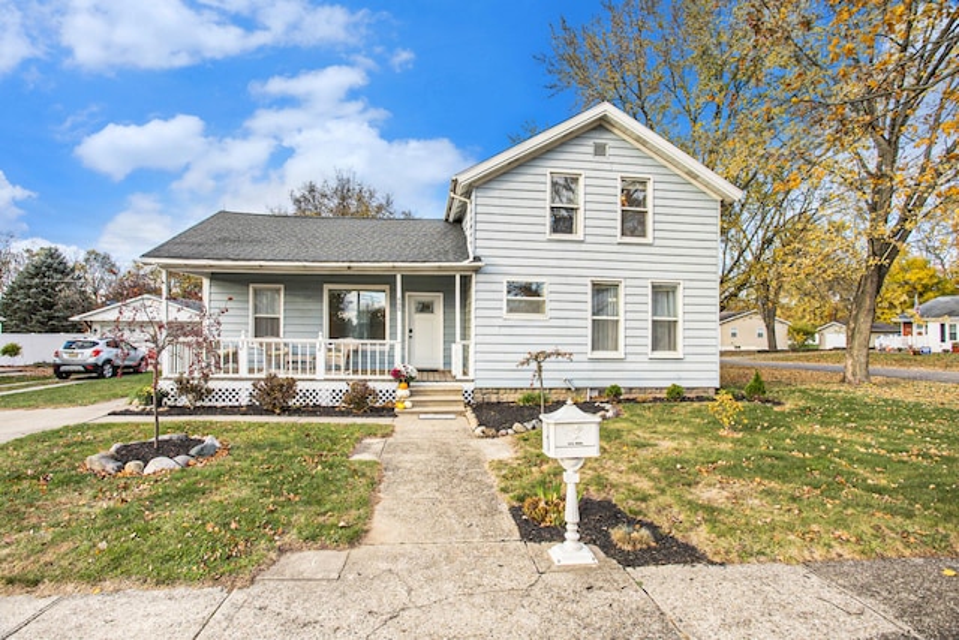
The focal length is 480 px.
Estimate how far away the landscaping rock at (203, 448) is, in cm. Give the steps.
Endpoints: (193, 457), (215, 437)
Physical size ~ 38.6 cm
Size in pixels = sqrt((215 - 193)**2 + (457 - 437)**2) = 30 px
Distance from the camera = focal length * physical size / size in pixels = 480 * 38.6 / 30 = 617.6 cm
